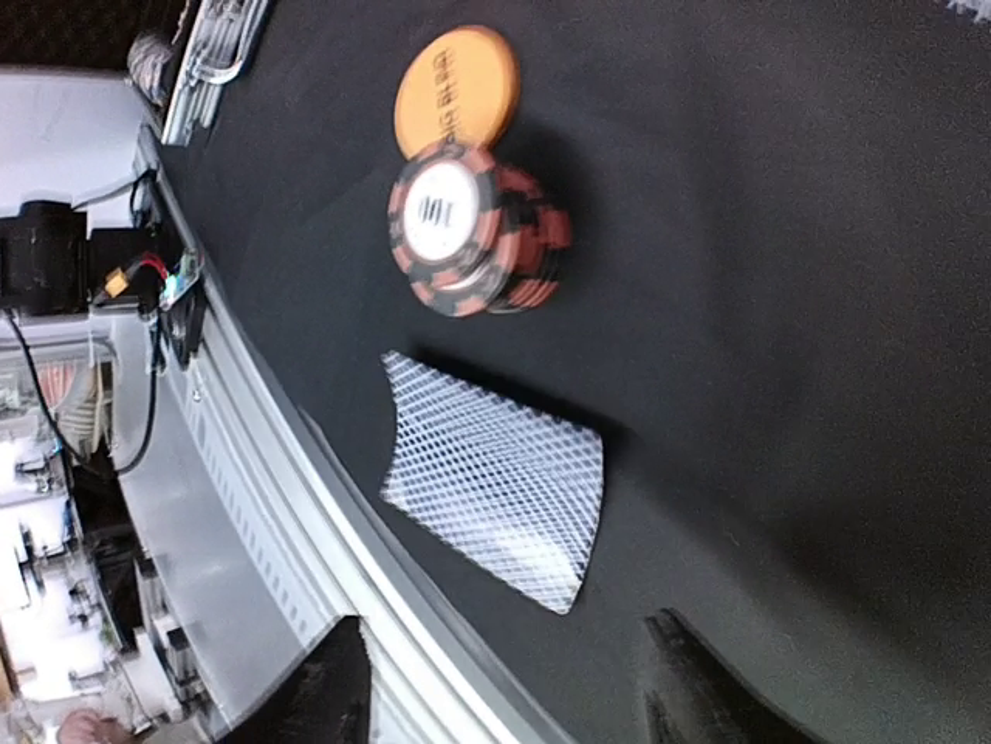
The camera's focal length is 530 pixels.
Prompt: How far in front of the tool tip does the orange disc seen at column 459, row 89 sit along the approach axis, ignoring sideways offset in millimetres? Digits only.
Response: 115

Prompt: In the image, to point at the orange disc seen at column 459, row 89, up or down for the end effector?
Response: up

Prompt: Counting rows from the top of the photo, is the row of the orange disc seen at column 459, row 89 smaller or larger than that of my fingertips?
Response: smaller

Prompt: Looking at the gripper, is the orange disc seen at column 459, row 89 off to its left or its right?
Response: left

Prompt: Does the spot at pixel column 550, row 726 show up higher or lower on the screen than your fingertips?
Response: lower

